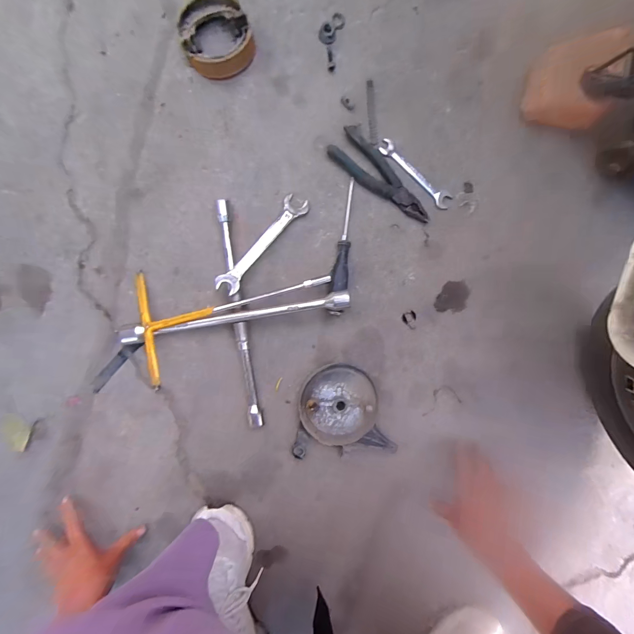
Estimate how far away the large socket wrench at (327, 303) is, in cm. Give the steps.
Edge pixels: (120, 338), (351, 300)
True size across the line of sight ≈ 35.3 cm
Apparent size = √((351 − 120)² + (338 − 300)²) = 234 px
Focal length ≈ 320 px
Depth = focal length × true size / apparent size = 320 × 35.3 / 234 = 48.3 cm
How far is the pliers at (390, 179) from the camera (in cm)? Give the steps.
Edge pixels: (345, 135), (428, 219)
True size across the line of sight ≈ 18.6 cm
Apparent size = √((428 − 345)² + (219 − 135)²) = 118 px
Depth = focal length × true size / apparent size = 320 × 18.6 / 118 = 50.4 cm
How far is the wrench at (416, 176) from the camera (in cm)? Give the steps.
Edge pixels: (378, 143), (448, 206)
True size across the line of sight ≈ 15.0 cm
Apparent size = √((448 − 378)² + (206 − 143)²) = 94 px
Depth = focal length × true size / apparent size = 320 × 15.0 / 94 = 51.1 cm
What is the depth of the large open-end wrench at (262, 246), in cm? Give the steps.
Edge pixels: (307, 200), (228, 293)
True size across the line of sight ≈ 18.7 cm
Apparent size = √((307 − 228)² + (293 − 200)²) = 122 px
Depth = focal length × true size / apparent size = 320 × 18.7 / 122 = 49.0 cm
